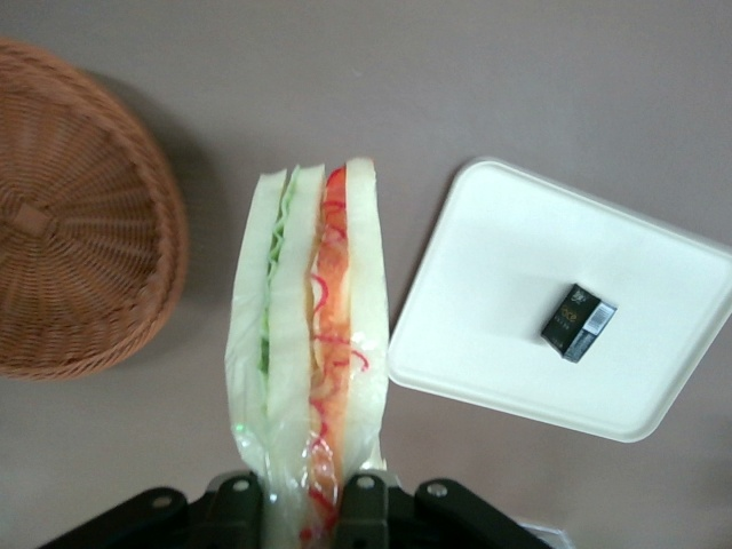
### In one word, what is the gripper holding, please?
Sandwich

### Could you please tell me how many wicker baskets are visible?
One wicker basket

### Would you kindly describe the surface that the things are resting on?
They are resting on a plain, greyish surface.

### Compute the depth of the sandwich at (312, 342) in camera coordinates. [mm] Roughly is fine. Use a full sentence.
The photo places the sandwich at (312, 342) at a depth of 129 millimetres.

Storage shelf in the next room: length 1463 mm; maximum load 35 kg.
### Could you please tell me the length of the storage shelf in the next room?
The storage shelf in the next room is 1463 mm long.

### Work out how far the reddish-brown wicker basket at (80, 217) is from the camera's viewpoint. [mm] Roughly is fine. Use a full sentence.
The reddish-brown wicker basket at (80, 217) sits 411 millimetres from the camera.

